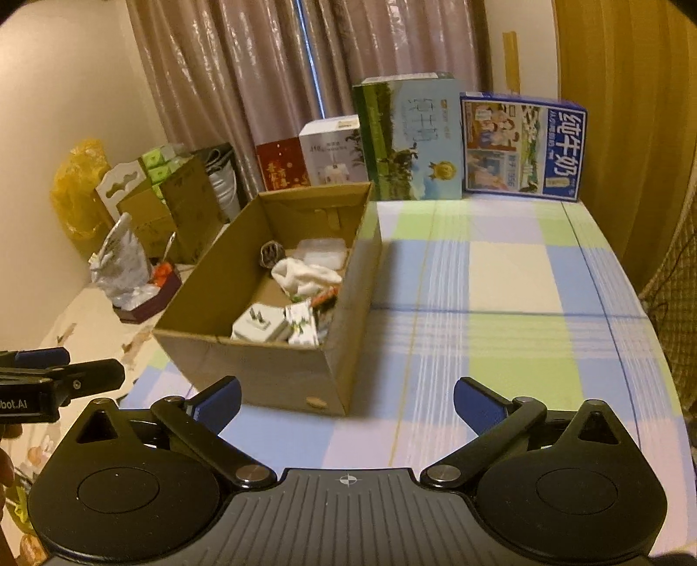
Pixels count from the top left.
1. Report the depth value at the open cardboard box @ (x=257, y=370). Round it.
The open cardboard box @ (x=257, y=370) sits about 32 centimetres away.
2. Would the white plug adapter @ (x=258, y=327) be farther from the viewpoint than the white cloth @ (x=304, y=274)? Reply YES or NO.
NO
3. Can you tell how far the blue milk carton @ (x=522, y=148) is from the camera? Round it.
Looks like 57 centimetres.
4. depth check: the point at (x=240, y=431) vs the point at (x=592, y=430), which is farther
The more distant is the point at (x=240, y=431).
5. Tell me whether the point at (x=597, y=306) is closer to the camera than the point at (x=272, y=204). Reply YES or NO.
YES
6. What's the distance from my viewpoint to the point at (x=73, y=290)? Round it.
Its depth is about 126 centimetres.
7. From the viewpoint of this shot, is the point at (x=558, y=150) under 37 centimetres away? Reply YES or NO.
NO
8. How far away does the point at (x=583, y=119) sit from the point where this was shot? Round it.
Close to 46 centimetres.
